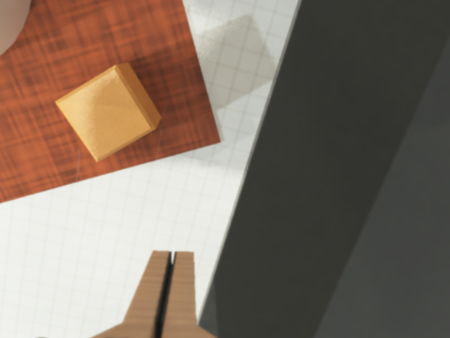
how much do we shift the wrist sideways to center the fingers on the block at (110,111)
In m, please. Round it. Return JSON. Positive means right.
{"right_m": -0.03}
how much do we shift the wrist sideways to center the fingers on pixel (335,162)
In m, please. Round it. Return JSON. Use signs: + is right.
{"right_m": 0.14}
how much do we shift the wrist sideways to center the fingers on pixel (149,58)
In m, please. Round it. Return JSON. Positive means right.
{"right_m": -0.02}
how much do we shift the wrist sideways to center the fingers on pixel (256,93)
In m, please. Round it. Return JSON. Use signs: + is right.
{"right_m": 0.03}
